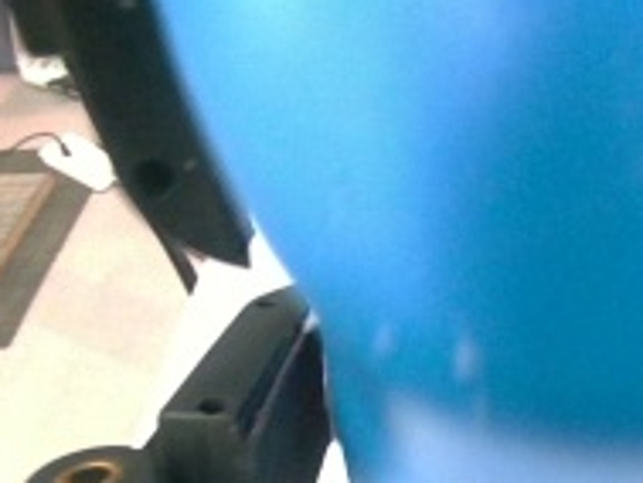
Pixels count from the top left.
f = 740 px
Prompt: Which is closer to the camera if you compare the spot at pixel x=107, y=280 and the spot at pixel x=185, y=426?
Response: The spot at pixel x=185, y=426.

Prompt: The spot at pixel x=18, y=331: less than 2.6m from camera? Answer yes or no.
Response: Yes.

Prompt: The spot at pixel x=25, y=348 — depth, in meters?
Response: 1.41m.

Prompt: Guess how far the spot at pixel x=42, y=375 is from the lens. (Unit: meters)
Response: 1.36m.

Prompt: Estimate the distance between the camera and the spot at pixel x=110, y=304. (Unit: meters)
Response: 1.46m.

